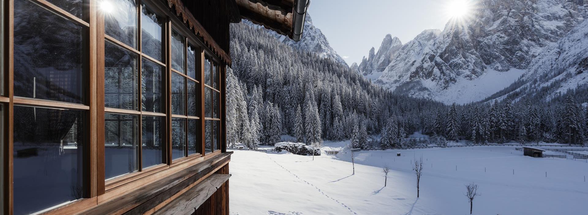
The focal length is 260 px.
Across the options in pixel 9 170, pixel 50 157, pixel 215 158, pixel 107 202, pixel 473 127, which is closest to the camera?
pixel 9 170

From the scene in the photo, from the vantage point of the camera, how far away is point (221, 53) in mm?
4570

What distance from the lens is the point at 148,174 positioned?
7.26 feet

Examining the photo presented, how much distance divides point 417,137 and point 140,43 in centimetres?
8373

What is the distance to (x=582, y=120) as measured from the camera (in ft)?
193

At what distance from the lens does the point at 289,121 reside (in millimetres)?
67438

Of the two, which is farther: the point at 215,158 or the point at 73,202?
the point at 215,158

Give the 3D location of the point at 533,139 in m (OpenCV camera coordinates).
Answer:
(58.10, 7.84, 62.41)

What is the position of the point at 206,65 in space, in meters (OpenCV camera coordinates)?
(-1.38, -0.66, 4.05)

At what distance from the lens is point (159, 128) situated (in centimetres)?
249

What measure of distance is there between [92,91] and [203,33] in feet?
6.97

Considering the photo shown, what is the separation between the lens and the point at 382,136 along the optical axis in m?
55.9

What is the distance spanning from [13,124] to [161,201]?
1297mm

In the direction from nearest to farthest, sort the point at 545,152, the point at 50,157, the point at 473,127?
the point at 50,157, the point at 545,152, the point at 473,127

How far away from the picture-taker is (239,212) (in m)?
7.70

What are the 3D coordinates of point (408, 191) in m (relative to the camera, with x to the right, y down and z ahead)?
(8.95, 6.53, 20.11)

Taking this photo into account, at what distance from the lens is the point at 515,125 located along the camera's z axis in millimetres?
64312

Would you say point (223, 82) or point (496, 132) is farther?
point (496, 132)

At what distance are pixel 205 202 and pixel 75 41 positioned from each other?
295cm

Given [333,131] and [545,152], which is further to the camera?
[333,131]

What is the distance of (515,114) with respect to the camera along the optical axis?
64.4m

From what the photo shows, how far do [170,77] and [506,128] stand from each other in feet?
266

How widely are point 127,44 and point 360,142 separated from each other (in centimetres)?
5476
